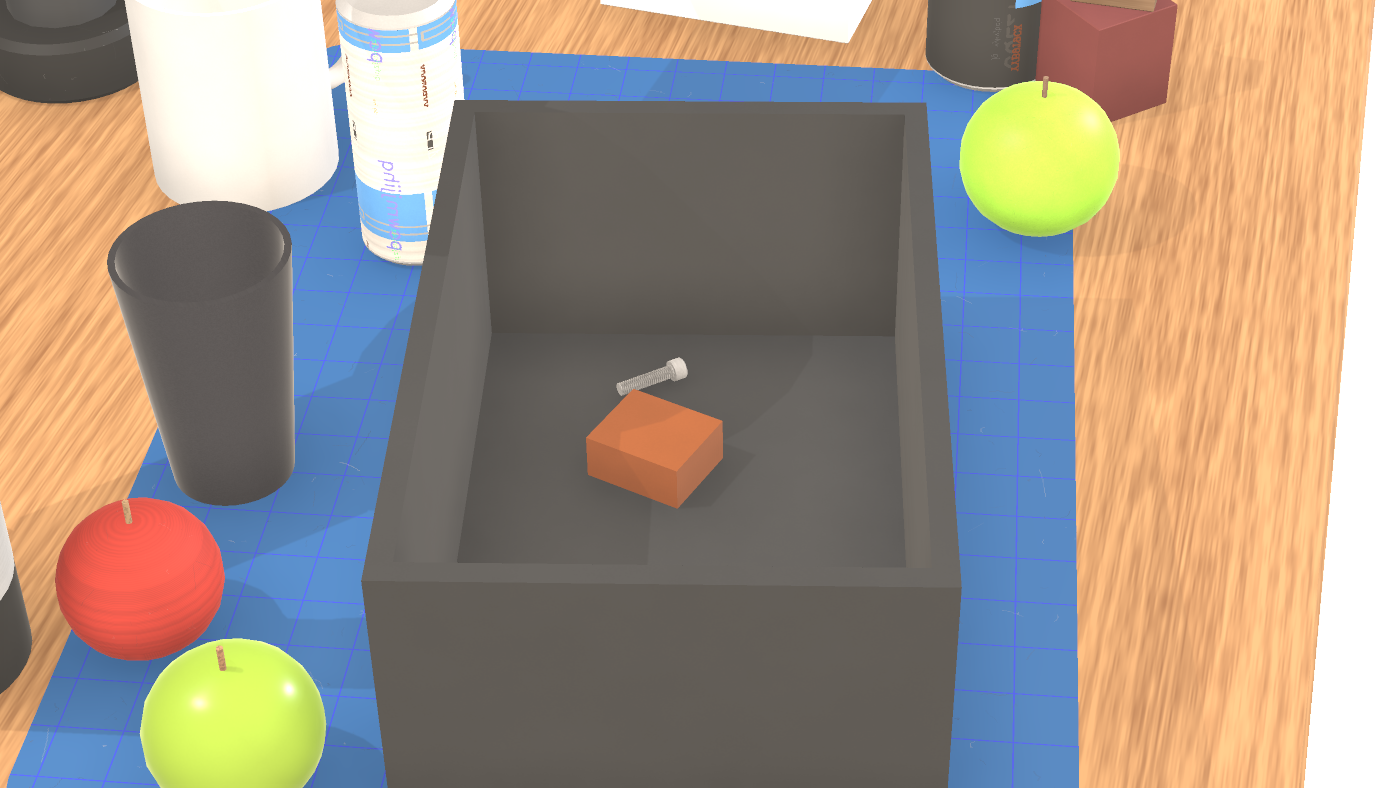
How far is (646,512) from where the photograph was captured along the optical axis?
41.87 inches

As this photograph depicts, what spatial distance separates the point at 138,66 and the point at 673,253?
284mm

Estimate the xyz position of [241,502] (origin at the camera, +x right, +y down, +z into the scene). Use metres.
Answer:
(-0.191, 0.045, 1.074)

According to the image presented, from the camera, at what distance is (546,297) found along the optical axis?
3.764 ft

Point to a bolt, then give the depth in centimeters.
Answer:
[655, 376], 112.4 centimeters

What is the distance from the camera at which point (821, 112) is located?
1084 mm

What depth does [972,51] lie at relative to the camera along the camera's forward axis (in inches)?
51.29

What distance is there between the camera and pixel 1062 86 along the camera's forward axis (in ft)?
3.931

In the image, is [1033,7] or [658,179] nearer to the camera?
[658,179]

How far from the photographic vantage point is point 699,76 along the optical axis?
133.5 centimetres

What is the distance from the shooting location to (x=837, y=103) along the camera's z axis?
42.89 inches

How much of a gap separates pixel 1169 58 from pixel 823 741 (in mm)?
522

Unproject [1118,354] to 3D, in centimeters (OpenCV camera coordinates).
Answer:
(18.6, -1.8, 114.8)

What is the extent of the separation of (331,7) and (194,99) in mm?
209

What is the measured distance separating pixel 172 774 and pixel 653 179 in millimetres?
344

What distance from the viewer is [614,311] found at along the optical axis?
1.151 meters

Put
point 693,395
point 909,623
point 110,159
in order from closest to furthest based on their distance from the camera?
point 909,623 < point 693,395 < point 110,159

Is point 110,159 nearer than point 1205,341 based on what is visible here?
No

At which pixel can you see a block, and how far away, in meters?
(655, 448), 1.064 meters
